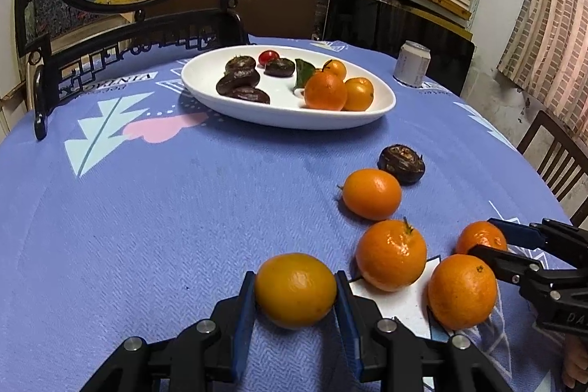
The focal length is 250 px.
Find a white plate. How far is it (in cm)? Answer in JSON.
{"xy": [201, 73], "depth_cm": 26.2}
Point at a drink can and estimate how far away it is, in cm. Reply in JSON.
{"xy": [413, 60], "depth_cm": 38.6}
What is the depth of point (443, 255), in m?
0.16
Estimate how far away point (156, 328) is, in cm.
10.3
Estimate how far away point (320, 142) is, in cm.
22.7
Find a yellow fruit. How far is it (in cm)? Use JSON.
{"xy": [295, 286], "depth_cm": 9.9}
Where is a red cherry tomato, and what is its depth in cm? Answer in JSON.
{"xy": [270, 55], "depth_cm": 31.4}
